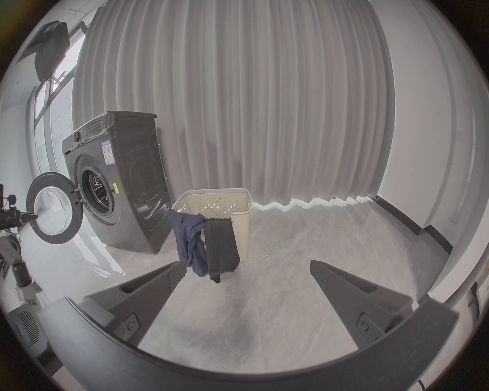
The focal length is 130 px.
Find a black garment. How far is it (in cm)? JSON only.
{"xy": [220, 246], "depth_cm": 54.9}
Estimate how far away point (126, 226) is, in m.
0.593
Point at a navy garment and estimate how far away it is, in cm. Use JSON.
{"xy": [186, 237], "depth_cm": 52.6}
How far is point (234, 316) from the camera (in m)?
0.439
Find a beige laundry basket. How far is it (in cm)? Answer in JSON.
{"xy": [231, 204], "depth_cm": 78.9}
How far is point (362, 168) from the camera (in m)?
1.055
